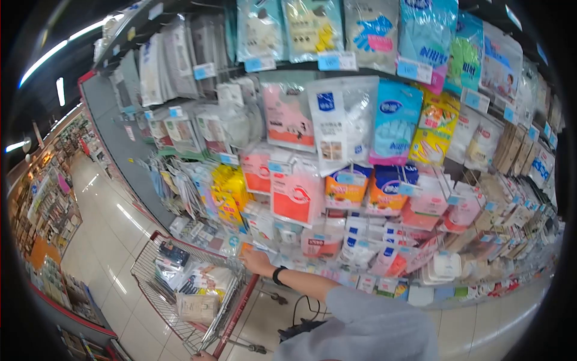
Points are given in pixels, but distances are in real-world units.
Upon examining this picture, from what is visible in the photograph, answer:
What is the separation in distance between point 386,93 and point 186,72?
629mm

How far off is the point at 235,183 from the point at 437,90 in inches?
38.23

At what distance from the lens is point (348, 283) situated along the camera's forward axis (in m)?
1.160

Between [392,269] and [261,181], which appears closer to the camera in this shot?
[392,269]

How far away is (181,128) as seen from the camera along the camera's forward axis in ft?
2.801

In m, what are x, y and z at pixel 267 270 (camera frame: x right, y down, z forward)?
(-0.079, 0.347, 0.613)

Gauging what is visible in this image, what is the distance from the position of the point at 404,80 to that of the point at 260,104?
23.18 inches

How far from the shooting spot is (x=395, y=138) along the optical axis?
0.488m

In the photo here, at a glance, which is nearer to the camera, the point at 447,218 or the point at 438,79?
the point at 438,79

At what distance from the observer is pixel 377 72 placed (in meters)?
0.556

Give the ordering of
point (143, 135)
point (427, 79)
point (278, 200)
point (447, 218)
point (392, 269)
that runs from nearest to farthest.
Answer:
point (427, 79)
point (447, 218)
point (392, 269)
point (278, 200)
point (143, 135)

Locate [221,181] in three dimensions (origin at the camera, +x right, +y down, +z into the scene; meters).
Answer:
(-0.378, 0.034, 0.995)

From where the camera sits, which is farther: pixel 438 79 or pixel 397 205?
pixel 397 205

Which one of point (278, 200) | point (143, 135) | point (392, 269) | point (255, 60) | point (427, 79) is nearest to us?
point (427, 79)

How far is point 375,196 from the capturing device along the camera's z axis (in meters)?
0.698

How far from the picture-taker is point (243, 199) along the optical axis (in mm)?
1029

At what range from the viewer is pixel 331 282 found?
1.508 ft

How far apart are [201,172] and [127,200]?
8.444 ft

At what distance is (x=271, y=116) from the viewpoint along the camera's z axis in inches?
25.29

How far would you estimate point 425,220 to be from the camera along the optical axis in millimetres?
634

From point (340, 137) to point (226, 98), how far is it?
0.403 m

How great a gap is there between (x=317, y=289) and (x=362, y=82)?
2.025ft

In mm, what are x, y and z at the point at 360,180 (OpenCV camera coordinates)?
(207, 15, 507)
